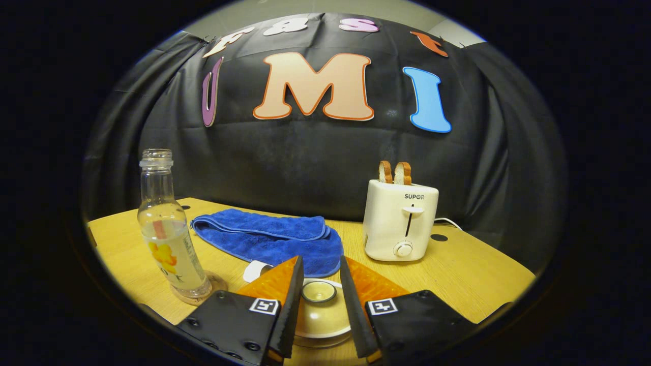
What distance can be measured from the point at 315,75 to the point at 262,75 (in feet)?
0.645

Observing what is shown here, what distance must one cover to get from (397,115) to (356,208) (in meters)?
0.375

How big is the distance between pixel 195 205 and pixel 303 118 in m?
0.570

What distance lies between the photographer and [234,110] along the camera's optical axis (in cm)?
45.3

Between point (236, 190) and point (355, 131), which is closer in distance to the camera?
point (355, 131)

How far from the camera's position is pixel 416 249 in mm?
262

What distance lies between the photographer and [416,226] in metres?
0.259

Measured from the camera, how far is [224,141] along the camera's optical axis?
0.488 m

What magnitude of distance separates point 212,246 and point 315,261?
0.229m

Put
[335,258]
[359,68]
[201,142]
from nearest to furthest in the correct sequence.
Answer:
[335,258] < [359,68] < [201,142]

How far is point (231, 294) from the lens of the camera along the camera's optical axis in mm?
61

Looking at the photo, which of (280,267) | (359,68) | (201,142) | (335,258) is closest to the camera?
(280,267)

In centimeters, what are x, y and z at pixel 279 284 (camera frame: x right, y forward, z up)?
(-3.2, 9.2, -7.7)

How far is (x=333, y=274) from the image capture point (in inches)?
9.68

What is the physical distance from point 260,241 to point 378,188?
0.907 feet

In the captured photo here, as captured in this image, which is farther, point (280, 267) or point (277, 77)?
point (277, 77)

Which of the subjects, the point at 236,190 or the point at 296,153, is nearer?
the point at 296,153

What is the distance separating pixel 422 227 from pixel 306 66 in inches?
24.38

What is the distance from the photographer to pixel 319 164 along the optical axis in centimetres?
49.5

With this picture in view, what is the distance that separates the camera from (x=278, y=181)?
524 mm

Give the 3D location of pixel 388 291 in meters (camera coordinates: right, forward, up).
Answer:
(0.039, 0.077, -0.074)

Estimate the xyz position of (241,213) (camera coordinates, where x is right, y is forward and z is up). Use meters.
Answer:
(-0.260, 0.450, -0.092)

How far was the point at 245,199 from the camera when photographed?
1.815ft
